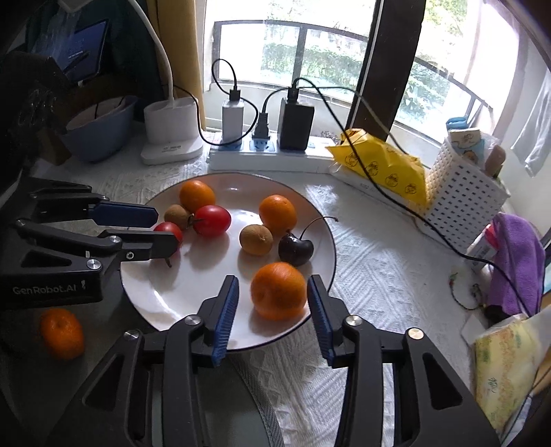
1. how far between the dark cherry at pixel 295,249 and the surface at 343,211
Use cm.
10.5 centimeters
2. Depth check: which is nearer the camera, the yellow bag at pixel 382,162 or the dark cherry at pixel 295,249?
the dark cherry
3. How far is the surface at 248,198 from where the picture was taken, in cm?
22.0 centimeters
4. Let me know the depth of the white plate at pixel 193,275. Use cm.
16.1 centimeters
